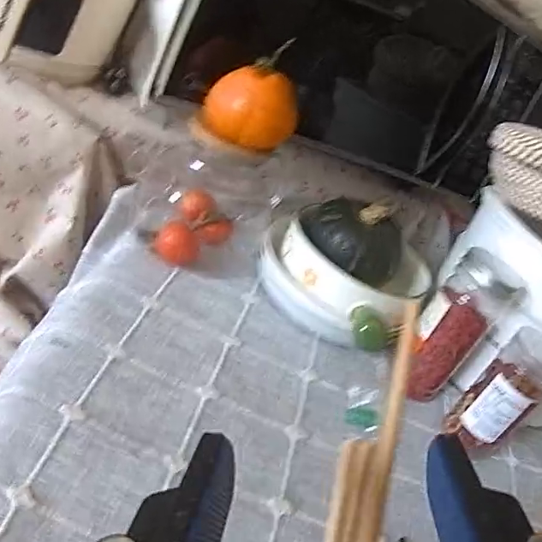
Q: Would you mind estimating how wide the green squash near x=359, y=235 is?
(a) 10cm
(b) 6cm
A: (a) 10cm
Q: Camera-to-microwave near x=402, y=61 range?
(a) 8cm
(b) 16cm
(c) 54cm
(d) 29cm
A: (c) 54cm
